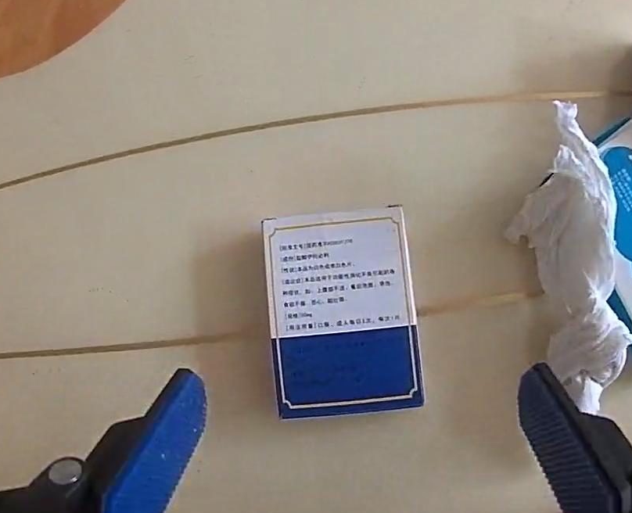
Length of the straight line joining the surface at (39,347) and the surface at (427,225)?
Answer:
0.214 metres
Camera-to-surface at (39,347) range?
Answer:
0.230 metres
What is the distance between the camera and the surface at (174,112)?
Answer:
0.240 metres
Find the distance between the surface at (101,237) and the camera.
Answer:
0.234 metres
